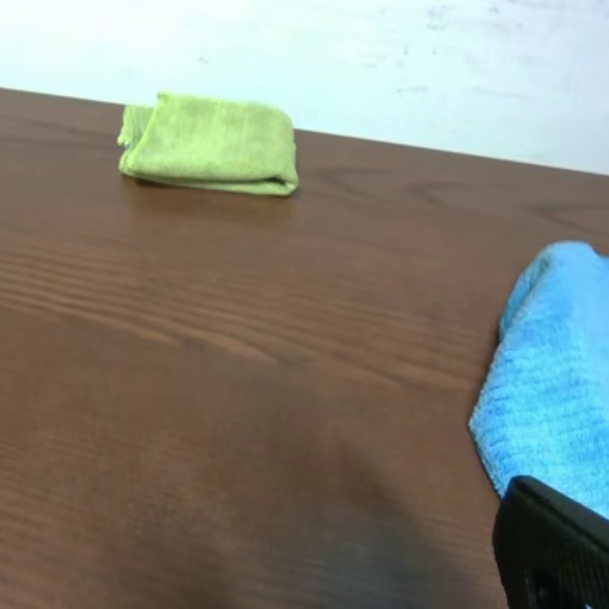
<question>I'd like the real length of the lime-green cloth, please.
1: 68.1cm 2: 7.5cm 3: 32.7cm 4: 15.7cm</question>
<answer>4</answer>
<question>Give the depth of the lime-green cloth relative to the camera.
1: 26.4cm 2: 14.7cm 3: 47.3cm</question>
<answer>3</answer>
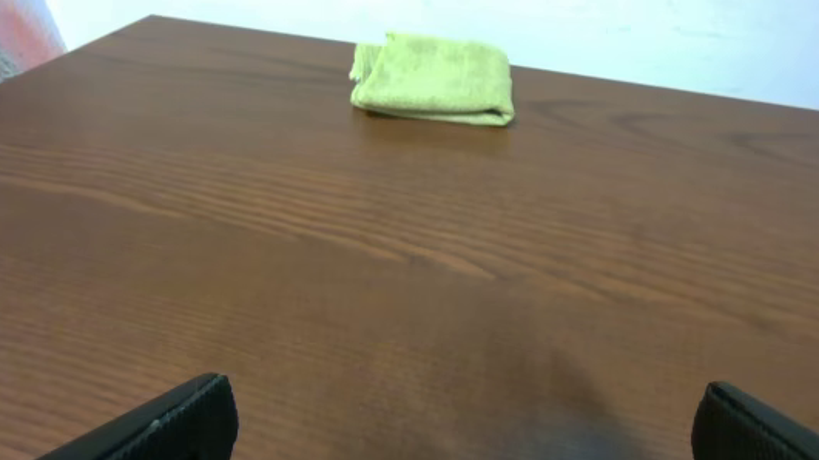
<question>Give the depth of the lime-green cloth relative to the camera.
1: 91.9cm 2: 24.3cm 3: 12.5cm 4: 47.3cm</question>
<answer>4</answer>
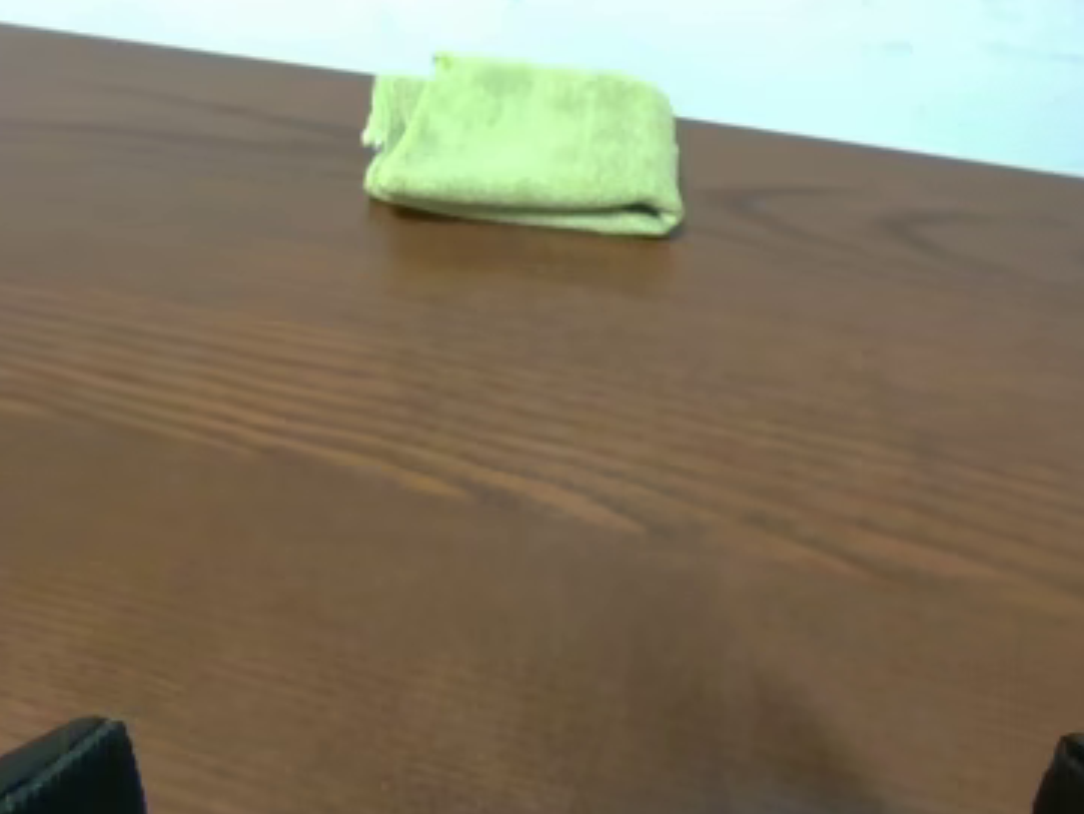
<question>Give the depth of the lime-green cloth relative to the camera.
1: 47.3cm 2: 100.2cm</question>
<answer>1</answer>
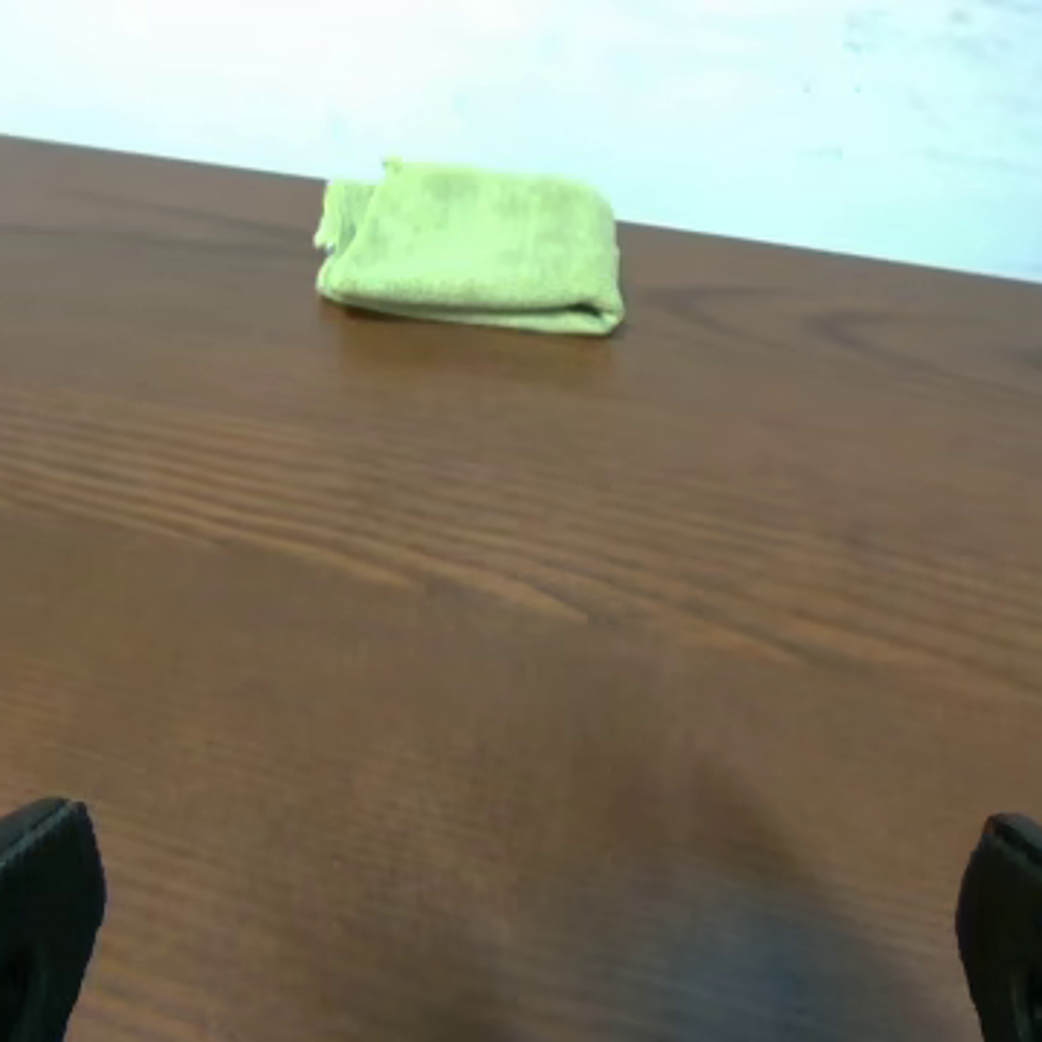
<question>Give the depth of the lime-green cloth relative to the camera.
1: 21.6cm 2: 47.3cm 3: 103.7cm</question>
<answer>2</answer>
